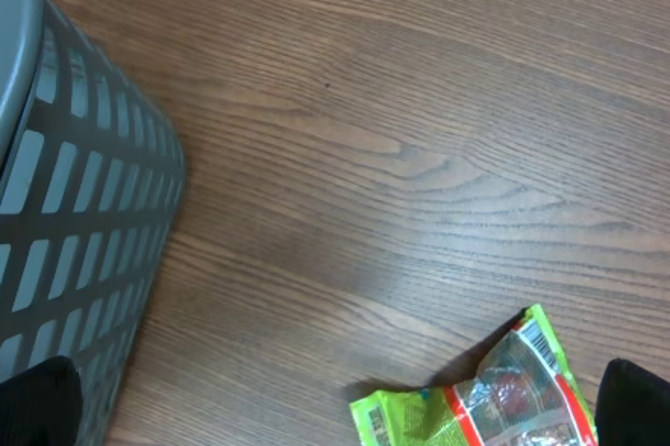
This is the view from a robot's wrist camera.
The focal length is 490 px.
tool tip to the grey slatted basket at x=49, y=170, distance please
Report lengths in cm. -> That's about 12.6 cm.
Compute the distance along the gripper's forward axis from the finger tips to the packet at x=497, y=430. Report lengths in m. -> Still 0.167 m.
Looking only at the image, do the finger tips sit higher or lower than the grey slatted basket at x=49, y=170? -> The finger tips are lower in the image.
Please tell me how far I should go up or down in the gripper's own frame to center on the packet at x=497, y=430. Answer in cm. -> The up/down offset of the packet at x=497, y=430 from the tool axis, in the tool frame, is 21.1 cm down.
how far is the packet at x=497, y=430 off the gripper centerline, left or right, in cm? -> 11.4 cm right to line up with the packet at x=497, y=430.
